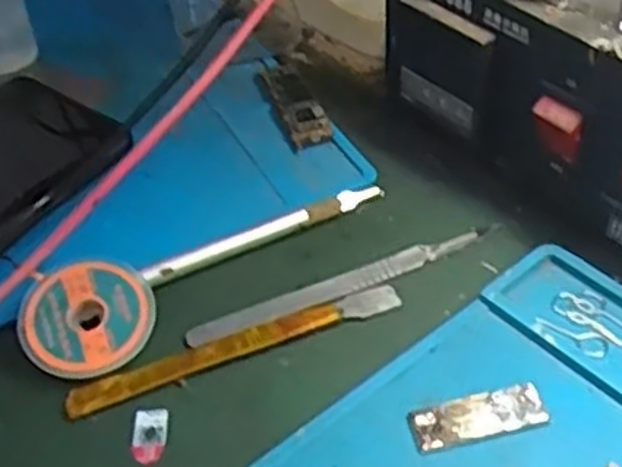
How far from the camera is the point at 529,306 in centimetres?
32.1

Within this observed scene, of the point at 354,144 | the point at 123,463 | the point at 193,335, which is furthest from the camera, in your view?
the point at 354,144

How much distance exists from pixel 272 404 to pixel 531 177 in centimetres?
13.4

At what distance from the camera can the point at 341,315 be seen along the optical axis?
32.5 centimetres

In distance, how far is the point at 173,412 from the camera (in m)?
0.305

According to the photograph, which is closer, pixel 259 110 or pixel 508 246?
pixel 508 246

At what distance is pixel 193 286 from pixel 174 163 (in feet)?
0.281

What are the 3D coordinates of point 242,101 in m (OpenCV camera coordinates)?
(-0.031, -0.060, 0.414)

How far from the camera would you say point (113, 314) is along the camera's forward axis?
1.042 feet

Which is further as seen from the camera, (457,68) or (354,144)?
(354,144)

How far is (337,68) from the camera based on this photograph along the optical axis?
0.436m

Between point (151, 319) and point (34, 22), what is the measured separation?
184mm

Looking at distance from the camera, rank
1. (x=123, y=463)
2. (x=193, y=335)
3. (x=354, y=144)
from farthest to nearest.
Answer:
(x=354, y=144)
(x=193, y=335)
(x=123, y=463)

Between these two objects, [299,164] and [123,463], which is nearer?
[123,463]

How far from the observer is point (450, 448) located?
284 millimetres

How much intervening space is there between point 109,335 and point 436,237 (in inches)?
5.16

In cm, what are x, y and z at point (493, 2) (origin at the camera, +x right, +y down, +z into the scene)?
(6.6, -8.3, 32.2)

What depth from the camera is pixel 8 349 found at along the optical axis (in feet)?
1.043

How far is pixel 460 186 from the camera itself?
0.373 meters

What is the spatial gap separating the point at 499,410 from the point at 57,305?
0.501 ft

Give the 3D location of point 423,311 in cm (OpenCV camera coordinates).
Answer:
(4.1, 2.8, 32.7)

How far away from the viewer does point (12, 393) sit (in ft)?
1.018

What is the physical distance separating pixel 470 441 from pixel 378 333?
0.053m
